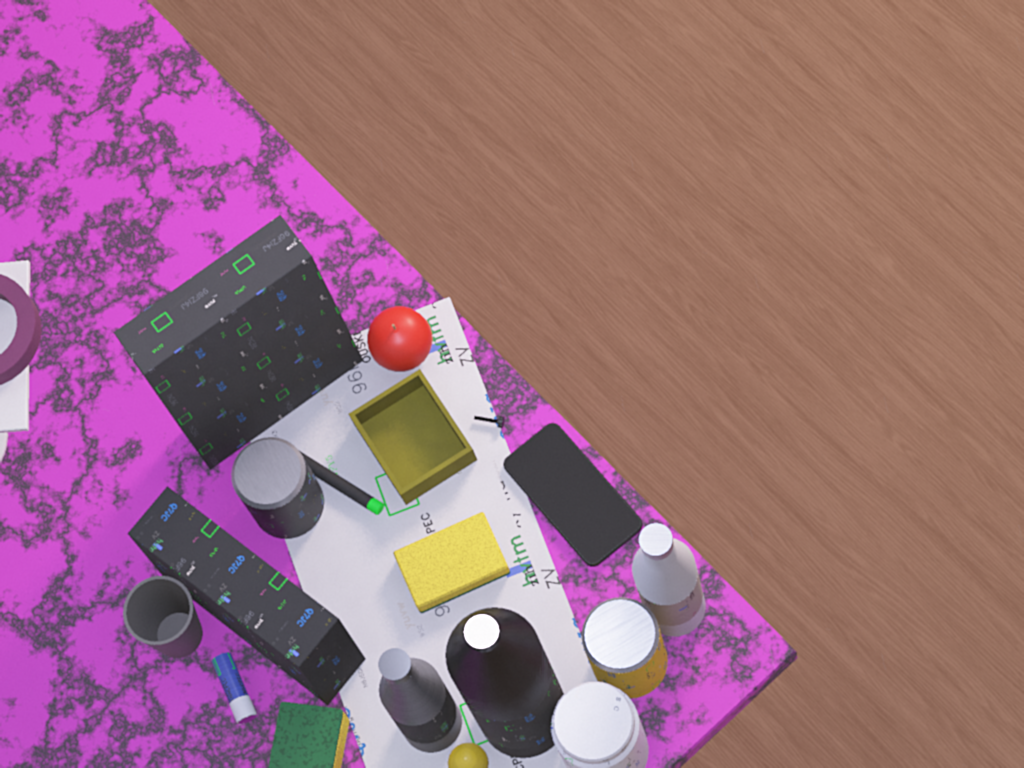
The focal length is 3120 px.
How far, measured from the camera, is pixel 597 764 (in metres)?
2.903

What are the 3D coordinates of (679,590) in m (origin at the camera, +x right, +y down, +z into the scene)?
(0.157, 0.193, 2.920)

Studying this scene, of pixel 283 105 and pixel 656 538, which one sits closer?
pixel 656 538

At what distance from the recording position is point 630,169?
419.1cm

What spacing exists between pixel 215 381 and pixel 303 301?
0.117 m

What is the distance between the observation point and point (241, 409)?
309.9cm

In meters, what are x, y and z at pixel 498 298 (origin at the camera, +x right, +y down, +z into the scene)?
(-0.018, -0.114, 4.152)

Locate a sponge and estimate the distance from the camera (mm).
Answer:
[451, 562], 3080 mm

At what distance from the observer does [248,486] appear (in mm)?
3043

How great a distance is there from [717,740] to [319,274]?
1.185 metres

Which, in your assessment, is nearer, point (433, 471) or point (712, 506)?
point (433, 471)

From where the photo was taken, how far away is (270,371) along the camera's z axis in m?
3.070

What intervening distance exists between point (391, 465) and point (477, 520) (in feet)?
0.379

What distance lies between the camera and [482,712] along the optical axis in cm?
286.8

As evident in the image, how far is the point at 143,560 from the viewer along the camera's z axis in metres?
3.149

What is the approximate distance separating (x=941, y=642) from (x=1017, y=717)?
133 mm

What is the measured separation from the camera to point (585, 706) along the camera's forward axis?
2.906m

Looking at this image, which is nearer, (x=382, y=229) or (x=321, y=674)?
(x=321, y=674)
